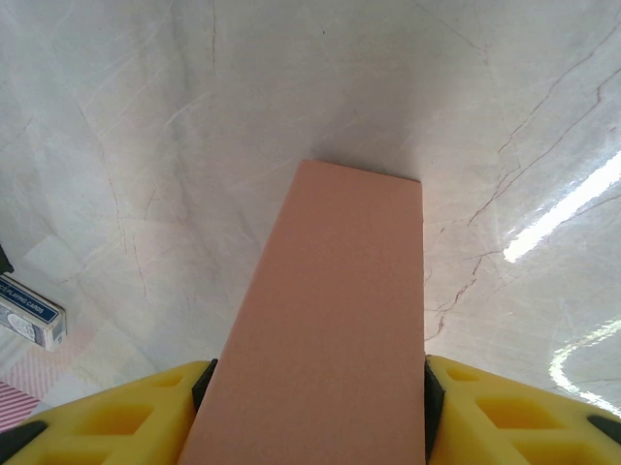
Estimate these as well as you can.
How far vertically does the salmon-orange paper box at (x=335, y=290) sit from the gripper's forward line, in the gripper's own frame?

2.1 centimeters up in the wrist view.

the depth at the salmon-orange paper box at (x=335, y=290)?

About 8.9 centimeters.

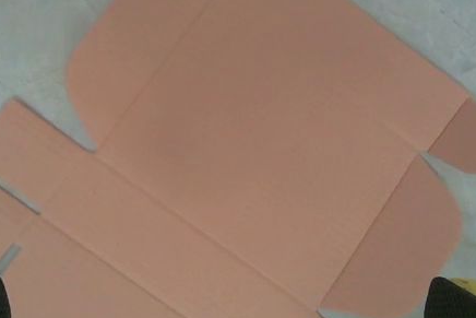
the depth at the sheet at (x=262, y=127)?

About 22.6 centimeters.

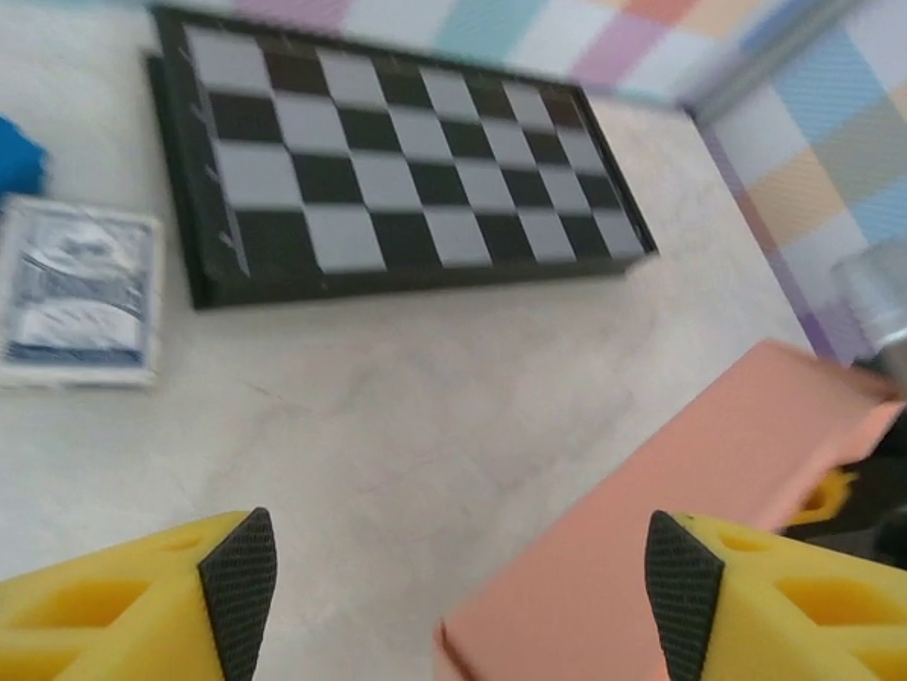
the depth at the blue-and-white card pack at (x=73, y=289)?

About 27.3 centimeters.

